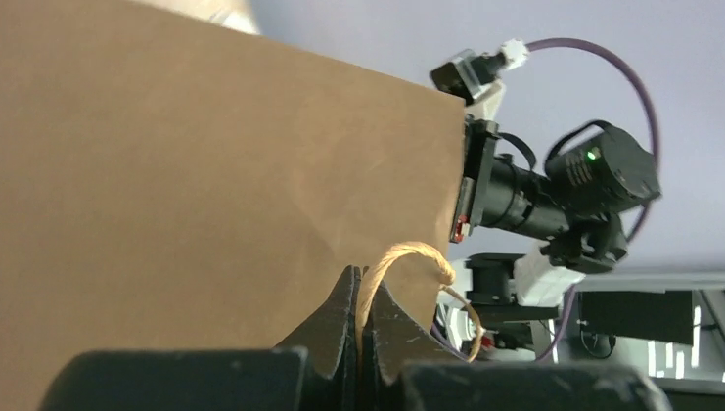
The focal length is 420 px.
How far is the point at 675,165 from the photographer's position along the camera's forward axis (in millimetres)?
699

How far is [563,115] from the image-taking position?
731mm

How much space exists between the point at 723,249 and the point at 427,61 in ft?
2.034

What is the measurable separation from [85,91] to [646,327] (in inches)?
42.48

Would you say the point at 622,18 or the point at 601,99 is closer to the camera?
the point at 622,18

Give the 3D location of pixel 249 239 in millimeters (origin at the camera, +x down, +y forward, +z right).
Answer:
(14, 170, -45)

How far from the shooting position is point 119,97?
0.179m

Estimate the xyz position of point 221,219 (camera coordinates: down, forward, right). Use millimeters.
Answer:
(6, 170, -57)

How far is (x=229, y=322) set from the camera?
6.26 inches

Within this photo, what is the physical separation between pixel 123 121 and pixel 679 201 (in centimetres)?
84.9

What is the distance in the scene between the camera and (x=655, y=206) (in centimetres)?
74.3

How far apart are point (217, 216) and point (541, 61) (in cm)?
68.1

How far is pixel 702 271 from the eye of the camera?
0.770m

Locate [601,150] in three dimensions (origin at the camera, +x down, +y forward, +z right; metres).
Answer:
(-0.040, 0.306, 0.173)

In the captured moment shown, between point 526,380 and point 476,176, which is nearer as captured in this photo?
point 526,380

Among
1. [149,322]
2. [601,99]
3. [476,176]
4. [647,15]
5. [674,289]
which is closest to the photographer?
[149,322]

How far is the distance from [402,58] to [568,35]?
271mm

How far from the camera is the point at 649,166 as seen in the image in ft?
1.043

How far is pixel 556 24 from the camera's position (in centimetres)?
66.3

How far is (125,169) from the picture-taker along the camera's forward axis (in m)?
0.171

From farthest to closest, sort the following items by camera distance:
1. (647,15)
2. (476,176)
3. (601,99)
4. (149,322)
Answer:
(601,99), (647,15), (476,176), (149,322)

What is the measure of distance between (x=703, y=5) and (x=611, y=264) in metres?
0.468

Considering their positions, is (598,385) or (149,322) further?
(149,322)
